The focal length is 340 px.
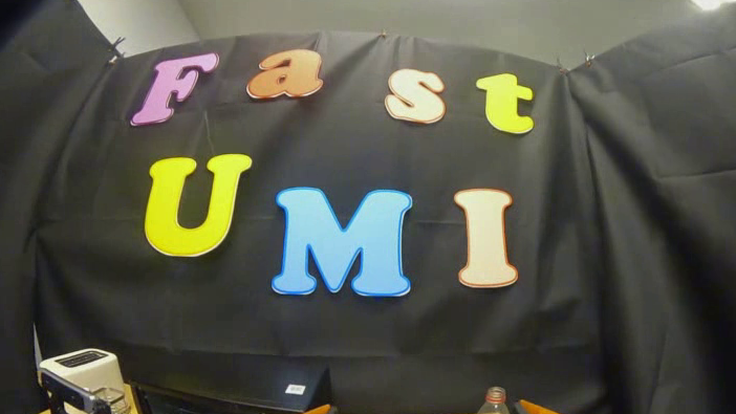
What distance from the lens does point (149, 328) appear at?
719 millimetres

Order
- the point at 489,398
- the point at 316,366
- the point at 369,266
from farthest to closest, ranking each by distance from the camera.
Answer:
the point at 369,266, the point at 316,366, the point at 489,398

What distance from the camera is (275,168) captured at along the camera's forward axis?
0.859 meters

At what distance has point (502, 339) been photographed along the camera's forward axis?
2.390ft

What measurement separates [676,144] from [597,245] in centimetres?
41.7

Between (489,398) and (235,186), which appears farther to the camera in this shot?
(235,186)

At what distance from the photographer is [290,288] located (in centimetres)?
76.6

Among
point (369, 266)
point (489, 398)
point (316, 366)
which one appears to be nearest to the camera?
point (489, 398)

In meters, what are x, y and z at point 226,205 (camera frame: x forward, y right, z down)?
(0.824, -0.366, -0.017)

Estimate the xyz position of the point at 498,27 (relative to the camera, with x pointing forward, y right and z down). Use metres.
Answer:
(1.218, 0.513, -0.937)

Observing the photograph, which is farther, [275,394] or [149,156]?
[149,156]

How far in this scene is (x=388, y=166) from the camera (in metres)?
0.868

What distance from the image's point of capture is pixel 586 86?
0.963 metres

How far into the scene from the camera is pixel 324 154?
2.864ft

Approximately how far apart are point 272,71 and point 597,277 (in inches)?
46.59

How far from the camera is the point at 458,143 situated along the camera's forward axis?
900 millimetres

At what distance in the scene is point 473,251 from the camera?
31.39 inches

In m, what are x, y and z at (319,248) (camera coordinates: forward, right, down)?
(0.796, -0.118, 0.111)

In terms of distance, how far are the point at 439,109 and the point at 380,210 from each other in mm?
395

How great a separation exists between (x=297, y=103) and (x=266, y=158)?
0.209m

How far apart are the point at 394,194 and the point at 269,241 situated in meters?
0.335

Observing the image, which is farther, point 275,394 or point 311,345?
point 311,345

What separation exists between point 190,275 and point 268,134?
1.521 feet
